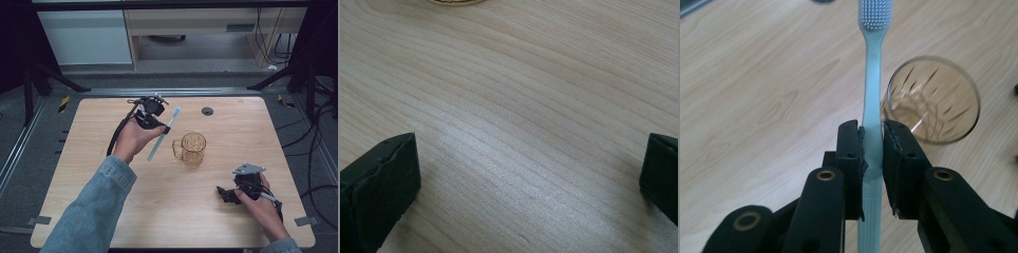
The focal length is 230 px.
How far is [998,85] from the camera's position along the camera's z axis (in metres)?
0.310

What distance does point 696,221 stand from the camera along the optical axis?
0.778 ft

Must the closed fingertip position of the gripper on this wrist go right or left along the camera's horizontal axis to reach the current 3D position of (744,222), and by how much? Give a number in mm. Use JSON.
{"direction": "left", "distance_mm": 35}

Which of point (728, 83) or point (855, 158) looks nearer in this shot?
point (855, 158)

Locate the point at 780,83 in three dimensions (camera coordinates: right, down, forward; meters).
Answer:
(-0.087, -0.054, 0.291)

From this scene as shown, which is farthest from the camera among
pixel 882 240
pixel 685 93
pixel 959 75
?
pixel 685 93

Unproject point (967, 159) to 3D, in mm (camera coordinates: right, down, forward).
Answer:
(143, 40, 276)

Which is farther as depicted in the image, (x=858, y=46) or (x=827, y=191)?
(x=858, y=46)

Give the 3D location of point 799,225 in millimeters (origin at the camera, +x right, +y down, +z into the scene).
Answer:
(-11, 23, 53)

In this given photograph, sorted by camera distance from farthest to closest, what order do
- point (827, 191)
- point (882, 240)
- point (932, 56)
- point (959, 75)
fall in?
point (932, 56) → point (882, 240) → point (959, 75) → point (827, 191)

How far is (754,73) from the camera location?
29.3 centimetres

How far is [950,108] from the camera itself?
23.0cm

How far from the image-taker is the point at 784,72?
0.972 ft

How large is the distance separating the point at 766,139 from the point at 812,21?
179 millimetres

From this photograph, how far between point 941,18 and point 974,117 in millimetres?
219

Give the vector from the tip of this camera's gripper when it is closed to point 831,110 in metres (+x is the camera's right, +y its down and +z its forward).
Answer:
(-0.031, -0.028, 0.171)

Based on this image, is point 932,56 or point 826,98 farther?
point 932,56

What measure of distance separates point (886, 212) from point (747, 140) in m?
0.179

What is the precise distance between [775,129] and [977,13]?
340 mm

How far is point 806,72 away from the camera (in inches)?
11.74

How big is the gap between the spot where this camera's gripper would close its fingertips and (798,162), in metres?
0.166

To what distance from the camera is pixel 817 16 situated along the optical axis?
1.072 feet

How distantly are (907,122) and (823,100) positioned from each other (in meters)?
0.107

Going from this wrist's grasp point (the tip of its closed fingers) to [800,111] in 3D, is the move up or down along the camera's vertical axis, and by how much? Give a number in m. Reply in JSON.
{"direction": "up", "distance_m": 0.026}

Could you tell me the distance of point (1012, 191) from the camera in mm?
268

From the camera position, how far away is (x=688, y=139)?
0.860 feet

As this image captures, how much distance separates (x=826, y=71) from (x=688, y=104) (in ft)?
0.570
